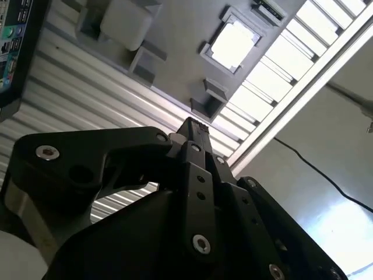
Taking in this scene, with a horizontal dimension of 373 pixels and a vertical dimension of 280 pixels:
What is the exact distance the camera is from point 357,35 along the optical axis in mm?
299

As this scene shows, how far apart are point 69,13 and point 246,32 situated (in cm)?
21.8

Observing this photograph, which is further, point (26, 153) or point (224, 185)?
point (224, 185)

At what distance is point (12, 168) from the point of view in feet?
0.221

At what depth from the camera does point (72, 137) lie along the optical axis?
81 mm

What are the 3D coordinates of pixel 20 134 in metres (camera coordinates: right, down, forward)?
(-0.265, -0.009, 0.365)

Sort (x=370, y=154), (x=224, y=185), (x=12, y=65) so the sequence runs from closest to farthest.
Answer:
(x=224, y=185) < (x=12, y=65) < (x=370, y=154)

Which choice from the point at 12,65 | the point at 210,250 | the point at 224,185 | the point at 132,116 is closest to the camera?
the point at 210,250

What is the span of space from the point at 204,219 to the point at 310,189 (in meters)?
1.665

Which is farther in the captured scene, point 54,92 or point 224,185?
point 54,92

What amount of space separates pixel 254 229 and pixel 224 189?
0.91 inches

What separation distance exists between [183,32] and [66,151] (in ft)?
0.840

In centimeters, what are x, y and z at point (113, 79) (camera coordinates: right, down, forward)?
(-10.2, -8.4, 32.4)

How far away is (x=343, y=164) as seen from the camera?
131.0 centimetres

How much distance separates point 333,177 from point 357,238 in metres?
0.961

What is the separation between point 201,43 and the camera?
0.294 m

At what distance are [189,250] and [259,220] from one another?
3.6 cm

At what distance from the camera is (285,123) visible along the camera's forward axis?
36.3 cm

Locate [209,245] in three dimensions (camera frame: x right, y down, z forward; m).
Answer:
(0.007, 0.030, 0.064)

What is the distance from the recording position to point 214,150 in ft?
1.285

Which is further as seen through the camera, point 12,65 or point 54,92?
point 54,92

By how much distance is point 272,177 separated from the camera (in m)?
1.412

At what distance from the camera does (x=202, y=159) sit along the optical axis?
4.38 inches
